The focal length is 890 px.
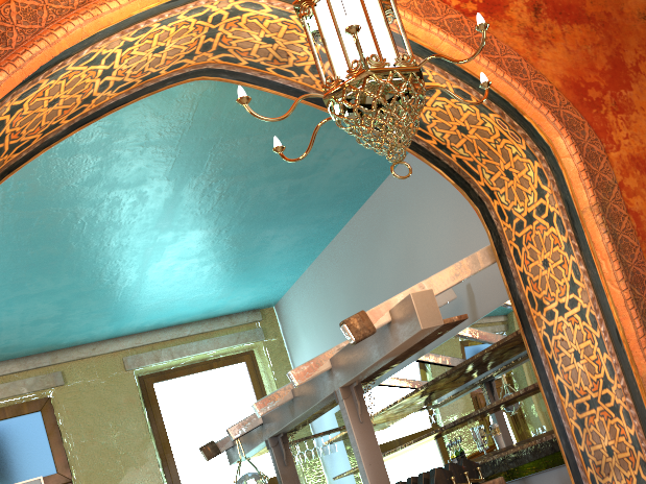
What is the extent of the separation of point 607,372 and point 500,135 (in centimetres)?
178

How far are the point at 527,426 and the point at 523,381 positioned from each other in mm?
411

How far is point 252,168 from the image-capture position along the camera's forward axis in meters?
8.20

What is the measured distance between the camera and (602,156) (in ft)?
18.9

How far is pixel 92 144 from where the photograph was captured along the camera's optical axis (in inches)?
277

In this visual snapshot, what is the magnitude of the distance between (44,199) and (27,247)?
3.31 ft

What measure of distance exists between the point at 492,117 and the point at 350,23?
2.49 metres

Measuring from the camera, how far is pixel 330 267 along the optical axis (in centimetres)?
1105

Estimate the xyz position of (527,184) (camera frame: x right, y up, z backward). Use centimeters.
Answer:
(136, 41, -606)

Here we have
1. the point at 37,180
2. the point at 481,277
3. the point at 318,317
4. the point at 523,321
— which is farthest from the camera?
the point at 318,317

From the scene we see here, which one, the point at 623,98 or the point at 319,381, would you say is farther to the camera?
the point at 319,381

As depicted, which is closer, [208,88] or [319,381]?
[208,88]

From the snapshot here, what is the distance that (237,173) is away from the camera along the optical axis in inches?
324

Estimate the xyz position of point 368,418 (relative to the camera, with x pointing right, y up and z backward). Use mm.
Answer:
(368, -1434, -7296)

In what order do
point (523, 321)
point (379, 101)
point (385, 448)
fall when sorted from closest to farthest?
1. point (379, 101)
2. point (523, 321)
3. point (385, 448)

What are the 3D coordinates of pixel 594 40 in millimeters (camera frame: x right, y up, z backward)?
(1836, 1434, -6131)

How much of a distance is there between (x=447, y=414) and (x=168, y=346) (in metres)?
4.87

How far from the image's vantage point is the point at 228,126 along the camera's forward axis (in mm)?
7302

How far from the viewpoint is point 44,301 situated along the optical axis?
10128 millimetres

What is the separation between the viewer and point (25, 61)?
4.72m

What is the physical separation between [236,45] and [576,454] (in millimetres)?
3551

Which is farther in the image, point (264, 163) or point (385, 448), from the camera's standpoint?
point (385, 448)

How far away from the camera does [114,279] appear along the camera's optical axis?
32.9ft
